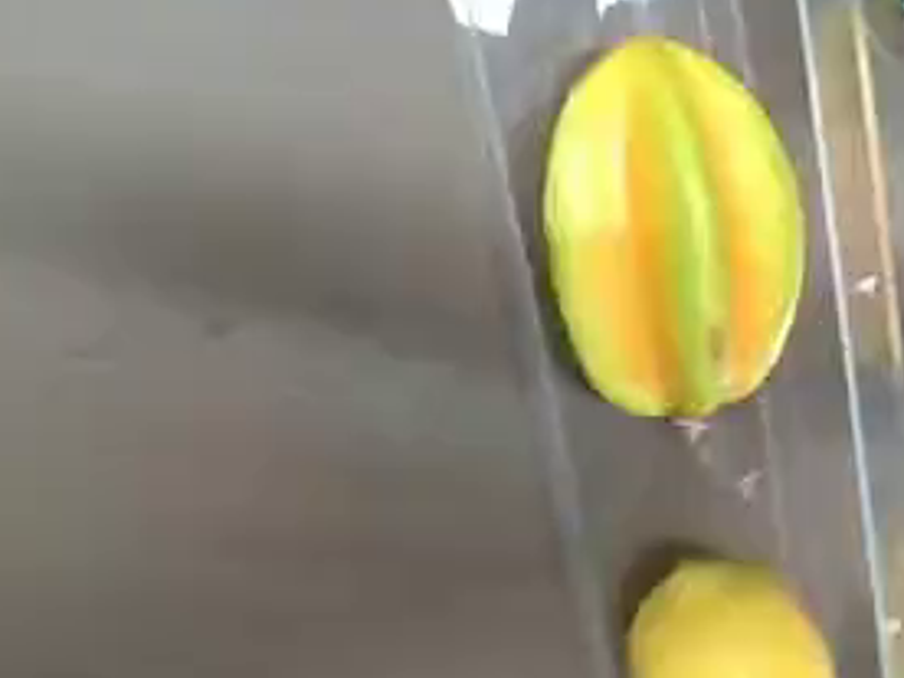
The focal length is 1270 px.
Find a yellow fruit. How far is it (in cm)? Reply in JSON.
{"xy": [673, 185], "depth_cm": 32.3}
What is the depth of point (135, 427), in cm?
37.8
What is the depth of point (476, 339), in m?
0.389
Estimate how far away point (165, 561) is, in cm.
39.2
